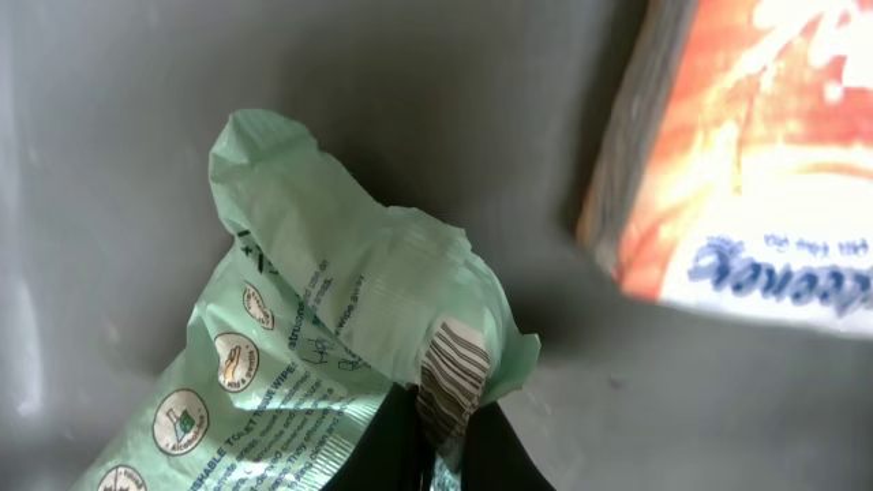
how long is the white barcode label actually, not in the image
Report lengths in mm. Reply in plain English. Roughly 23mm at its longest.
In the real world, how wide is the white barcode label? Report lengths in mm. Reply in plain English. Looks like 11mm.
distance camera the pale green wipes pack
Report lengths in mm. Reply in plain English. The pale green wipes pack sits about 101mm away.
